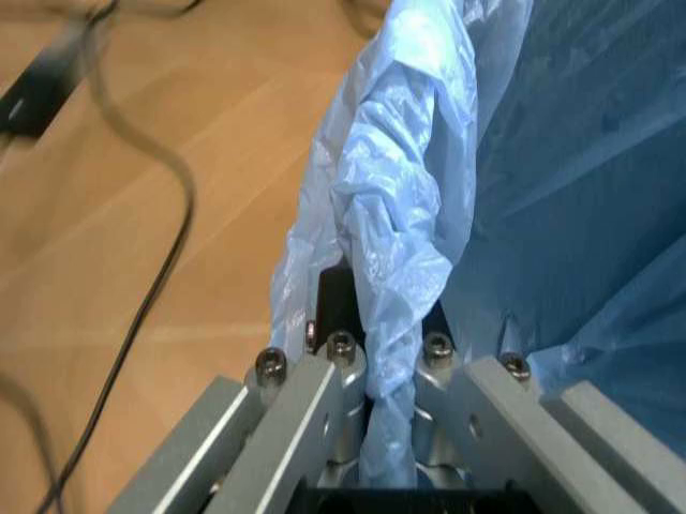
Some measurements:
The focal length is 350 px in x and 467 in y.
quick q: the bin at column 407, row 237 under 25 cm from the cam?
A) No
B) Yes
B)
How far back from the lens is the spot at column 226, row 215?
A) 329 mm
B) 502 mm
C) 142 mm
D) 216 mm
B)
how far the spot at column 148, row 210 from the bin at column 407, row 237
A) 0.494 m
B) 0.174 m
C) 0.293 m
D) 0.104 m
A)
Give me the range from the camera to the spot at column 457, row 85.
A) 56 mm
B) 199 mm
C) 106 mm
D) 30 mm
C)
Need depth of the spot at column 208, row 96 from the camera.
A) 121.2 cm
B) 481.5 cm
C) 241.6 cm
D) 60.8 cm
D)
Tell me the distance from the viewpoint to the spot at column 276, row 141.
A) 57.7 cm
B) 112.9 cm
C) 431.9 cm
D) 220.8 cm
A)
